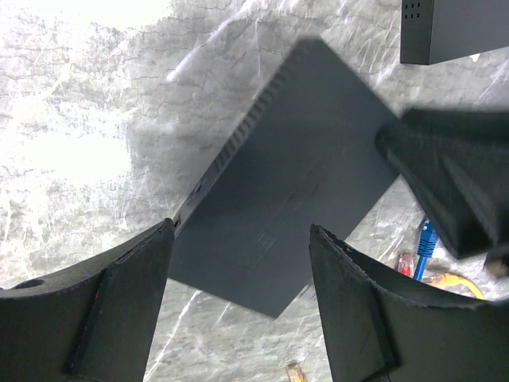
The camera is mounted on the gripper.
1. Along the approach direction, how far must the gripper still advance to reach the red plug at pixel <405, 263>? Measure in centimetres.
4
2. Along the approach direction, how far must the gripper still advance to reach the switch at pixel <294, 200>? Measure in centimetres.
3
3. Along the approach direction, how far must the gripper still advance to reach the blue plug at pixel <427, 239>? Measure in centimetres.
5
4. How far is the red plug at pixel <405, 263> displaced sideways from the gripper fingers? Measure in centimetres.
14 to the right
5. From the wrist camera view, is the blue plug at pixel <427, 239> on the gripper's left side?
No
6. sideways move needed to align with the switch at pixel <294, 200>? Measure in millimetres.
30 to the right
